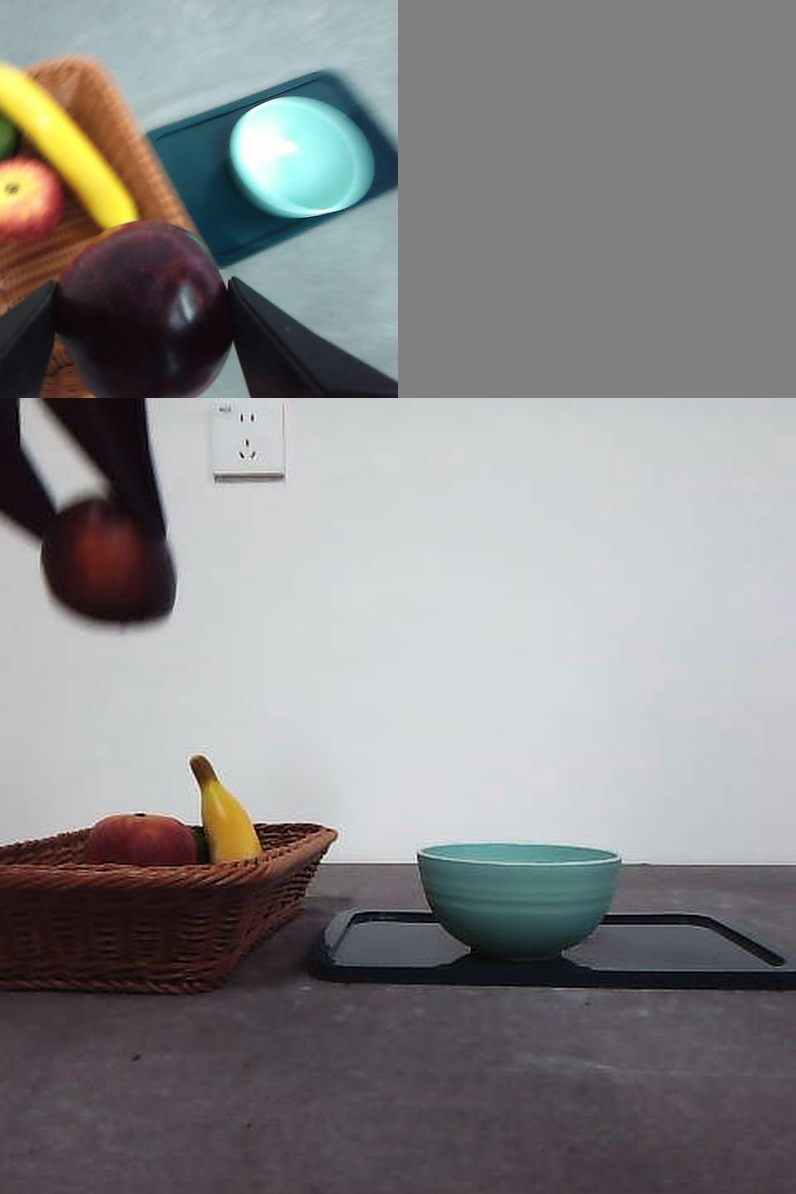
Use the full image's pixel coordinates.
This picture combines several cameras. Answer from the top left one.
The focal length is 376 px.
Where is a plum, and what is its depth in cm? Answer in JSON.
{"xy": [146, 309], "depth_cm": 10.0}
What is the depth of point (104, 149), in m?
0.370
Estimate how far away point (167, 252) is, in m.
0.109
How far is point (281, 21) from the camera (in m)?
0.488
